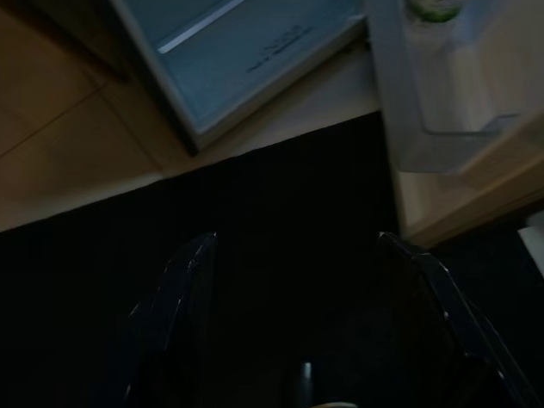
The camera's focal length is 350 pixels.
[INFO] lens-to-point (82, 210) distance (millimetres): 730
[INFO] point (182, 267) camera depth (millimetres): 81
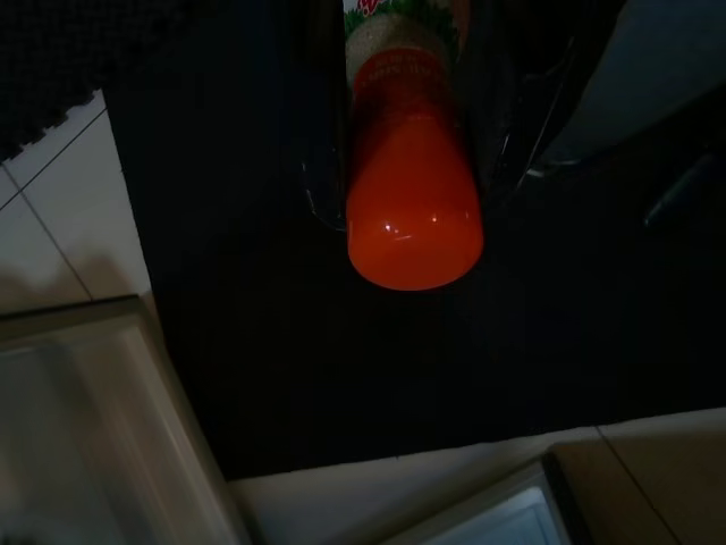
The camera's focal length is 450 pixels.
[INFO] lens-to-orange bottle near (414, 209) distance (millimetres): 71
[INFO] point (31, 174) camera depth (millimetres): 772
